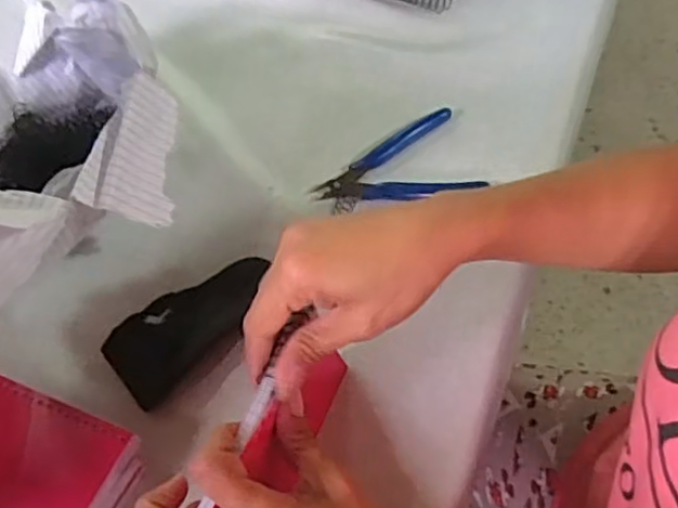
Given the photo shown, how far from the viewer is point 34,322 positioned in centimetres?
46.7

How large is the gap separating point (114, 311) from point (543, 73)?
0.38 metres

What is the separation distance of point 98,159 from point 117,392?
145mm

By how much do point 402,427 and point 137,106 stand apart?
256 millimetres

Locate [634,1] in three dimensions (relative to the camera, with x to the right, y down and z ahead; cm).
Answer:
(73.6, -62.9, 169.8)

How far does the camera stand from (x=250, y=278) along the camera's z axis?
0.46m

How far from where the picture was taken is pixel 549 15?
59.6 centimetres

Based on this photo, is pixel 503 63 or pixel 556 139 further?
pixel 503 63

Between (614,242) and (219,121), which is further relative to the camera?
(219,121)

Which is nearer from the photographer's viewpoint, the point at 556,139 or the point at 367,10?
the point at 556,139

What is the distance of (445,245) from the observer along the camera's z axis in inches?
13.06

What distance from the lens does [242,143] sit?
1.783 feet

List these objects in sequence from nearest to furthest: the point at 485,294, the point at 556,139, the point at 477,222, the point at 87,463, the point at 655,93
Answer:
the point at 477,222, the point at 87,463, the point at 485,294, the point at 556,139, the point at 655,93

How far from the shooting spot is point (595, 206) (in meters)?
0.36

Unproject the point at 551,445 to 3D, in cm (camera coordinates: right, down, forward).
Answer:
(17.0, 15.3, 54.3)

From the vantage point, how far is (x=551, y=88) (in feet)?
1.77

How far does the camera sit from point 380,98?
0.56 m

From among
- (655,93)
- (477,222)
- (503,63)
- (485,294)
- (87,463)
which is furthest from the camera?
(655,93)

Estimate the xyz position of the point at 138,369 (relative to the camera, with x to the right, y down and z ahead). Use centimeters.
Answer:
(-12.8, 7.4, 43.6)

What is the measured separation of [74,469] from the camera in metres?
0.38

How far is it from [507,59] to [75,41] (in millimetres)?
337

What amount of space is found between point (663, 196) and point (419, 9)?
32.4 cm
